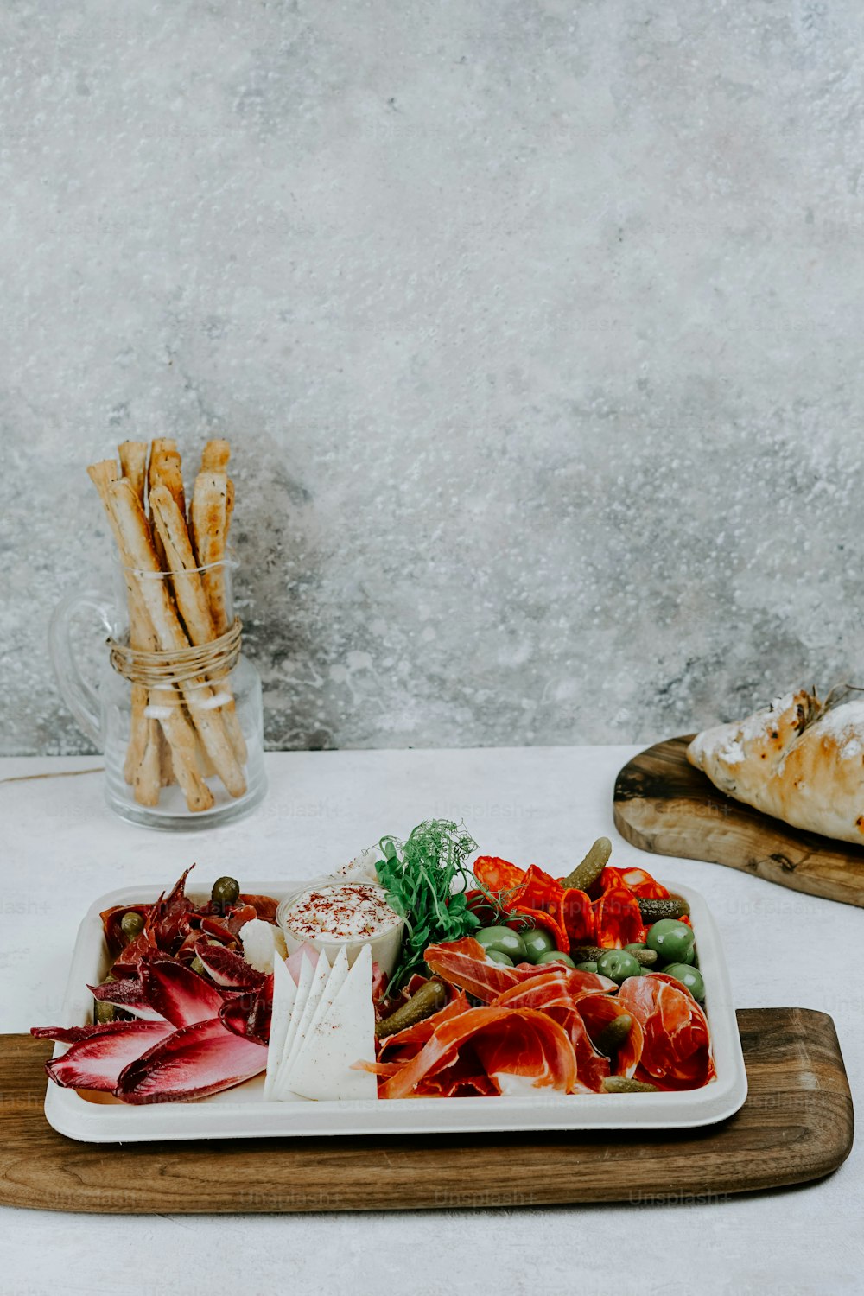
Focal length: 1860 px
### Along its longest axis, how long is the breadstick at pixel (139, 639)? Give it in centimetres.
~19 centimeters

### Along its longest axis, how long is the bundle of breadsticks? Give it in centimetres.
~20 centimeters

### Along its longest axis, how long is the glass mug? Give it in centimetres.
~15 centimeters

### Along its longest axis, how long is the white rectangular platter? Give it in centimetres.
~28 centimeters

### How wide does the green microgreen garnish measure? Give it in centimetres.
~6 centimeters

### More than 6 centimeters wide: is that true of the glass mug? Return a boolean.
True

